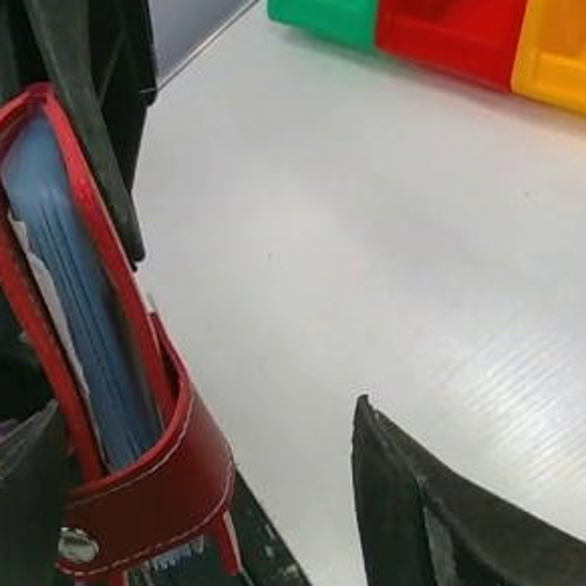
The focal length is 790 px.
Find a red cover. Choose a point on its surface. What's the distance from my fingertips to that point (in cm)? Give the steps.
Where the fingertips would meet: at (208, 427), depth ≈ 14.9 cm
Red cover: at (139, 510), depth ≈ 14.9 cm
Forward = object depth - fingertip depth = 14.9 - 14.9 = 0.0 cm
Right of the fingertips ≈ -1.3 cm
Down from the fingertips ≈ 1.6 cm
Straight-line distance = √(forward² + right² + down²) = √(0.0² + (-1.3)² + 1.6²) = 2.1 cm
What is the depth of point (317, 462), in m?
0.51
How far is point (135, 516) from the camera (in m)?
0.15
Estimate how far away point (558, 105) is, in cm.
53.2
